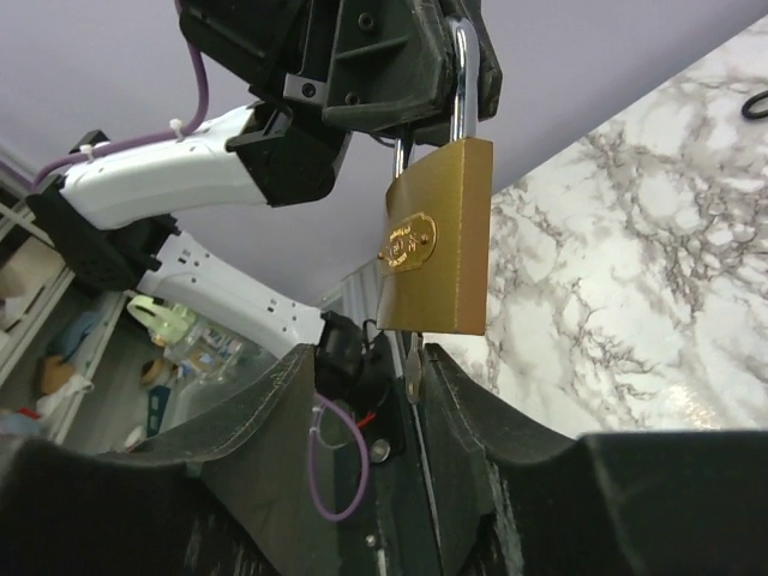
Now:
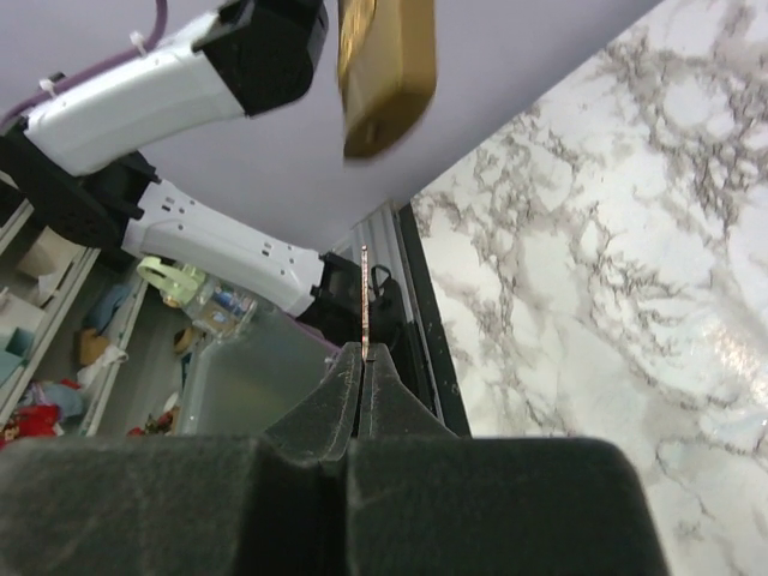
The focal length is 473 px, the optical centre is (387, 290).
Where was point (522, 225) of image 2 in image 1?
[509, 292]
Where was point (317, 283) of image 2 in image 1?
[316, 342]
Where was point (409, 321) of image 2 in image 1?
[398, 376]
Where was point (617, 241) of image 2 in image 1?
[596, 316]
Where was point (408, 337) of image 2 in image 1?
[397, 393]
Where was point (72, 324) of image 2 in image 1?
[37, 350]
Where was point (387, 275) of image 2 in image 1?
[378, 330]
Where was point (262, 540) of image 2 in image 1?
on the gripper
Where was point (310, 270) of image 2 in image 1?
[310, 328]
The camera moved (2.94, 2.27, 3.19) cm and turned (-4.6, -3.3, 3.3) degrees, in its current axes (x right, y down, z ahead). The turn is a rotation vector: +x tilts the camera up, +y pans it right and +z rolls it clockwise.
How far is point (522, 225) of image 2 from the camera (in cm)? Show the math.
Match in image 1: (509, 292)
Lens distortion: small
Without the rotation = (509, 292) rotated by (4.6, 3.3, -3.3) degrees = (538, 246)
Parallax in y = 246 - 225 = 21 px
Pixels from centre = 246 - 290 = -44 px
Depth = (focal length · move down - pixels from centre · move ahead) / parallax = (473 · 2.27 - (-44) · 3.19) / 21 = (1073.71 - (-140.36)) / 21 = 1214.07 / 21 = 57.8 cm
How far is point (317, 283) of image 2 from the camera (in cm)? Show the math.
Match in image 1: (316, 342)
Lens distortion: small
Without the rotation = (316, 342) rotated by (4.6, 3.3, -3.3) degrees = (346, 307)
Parallax in x = 346 - 317 = 29 px
Pixels from centre = 346 - 387 = -41 px
Depth = (focal length · move right - pixels from centre · move ahead) / parallax = (473 · 2.94 - (-41) · 3.19) / 29 = (1390.62 - (-130.79)) / 29 = 1521.41 / 29 = 52.5 cm
